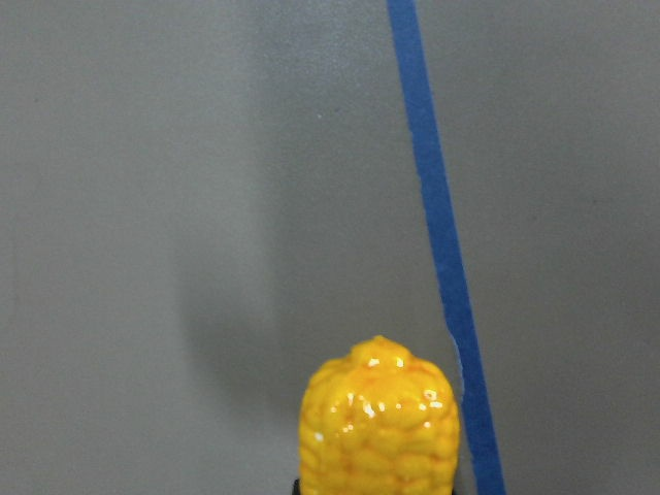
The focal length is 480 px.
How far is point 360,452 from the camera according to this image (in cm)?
12.8

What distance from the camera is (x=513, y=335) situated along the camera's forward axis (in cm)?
18.5

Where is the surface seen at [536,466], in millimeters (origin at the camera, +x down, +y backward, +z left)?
(84, -181, -79)

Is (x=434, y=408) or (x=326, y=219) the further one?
(x=326, y=219)

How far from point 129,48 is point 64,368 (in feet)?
0.46

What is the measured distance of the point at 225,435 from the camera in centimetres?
19.1

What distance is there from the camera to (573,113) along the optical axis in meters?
0.19

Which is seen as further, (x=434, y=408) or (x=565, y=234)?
(x=565, y=234)

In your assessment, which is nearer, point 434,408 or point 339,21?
point 434,408

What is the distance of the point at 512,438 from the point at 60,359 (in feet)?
0.61

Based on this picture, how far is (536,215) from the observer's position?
0.19 meters

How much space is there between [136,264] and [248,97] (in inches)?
3.30

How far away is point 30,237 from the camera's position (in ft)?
0.67

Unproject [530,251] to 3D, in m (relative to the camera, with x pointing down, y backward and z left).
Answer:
(0.002, -0.186, -0.079)

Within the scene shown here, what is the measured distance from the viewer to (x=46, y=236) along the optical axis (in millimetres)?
204

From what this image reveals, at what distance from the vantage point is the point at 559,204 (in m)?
0.18

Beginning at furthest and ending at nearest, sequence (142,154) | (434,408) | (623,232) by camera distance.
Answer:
(142,154)
(623,232)
(434,408)

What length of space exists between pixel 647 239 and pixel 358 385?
0.420 ft

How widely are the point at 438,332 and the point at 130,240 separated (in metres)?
0.13

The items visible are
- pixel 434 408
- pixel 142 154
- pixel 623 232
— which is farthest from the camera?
pixel 142 154

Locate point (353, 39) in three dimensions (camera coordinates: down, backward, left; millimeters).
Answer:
(-85, -197, -10)

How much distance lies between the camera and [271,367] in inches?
7.53

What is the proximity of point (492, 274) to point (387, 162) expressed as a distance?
6.1 cm
